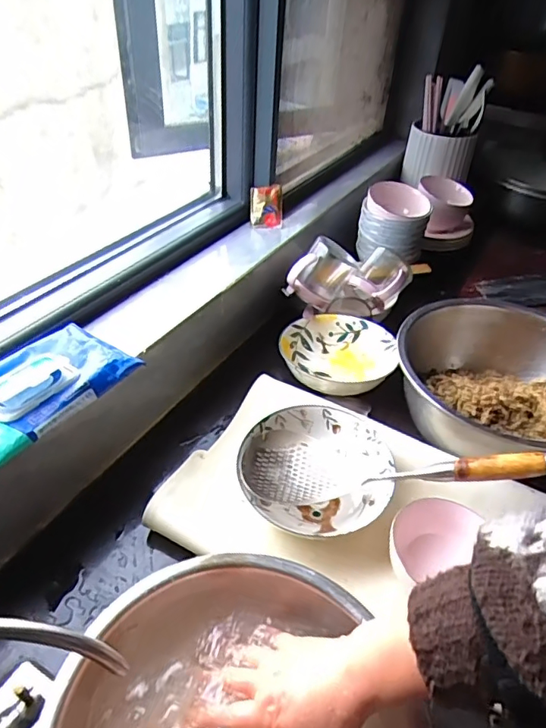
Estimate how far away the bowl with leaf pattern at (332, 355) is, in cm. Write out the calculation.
Endpoints: (280, 354), (398, 354)
Physical span ≈ 18.4 cm
Apparent span = 398 - 280 = 118 px
Focal length ≈ 520 px
Depth = focal length * physical span / apparent span = 520 * 18.4 / 118 = 81.1 cm
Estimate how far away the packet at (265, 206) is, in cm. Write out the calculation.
Endpoints: (266, 186), (266, 228)
Physical span ≈ 7.5 cm
Apparent span = 228 - 186 = 42 px
Depth = focal length * physical span / apparent span = 520 * 7.5 / 42 = 92.9 cm
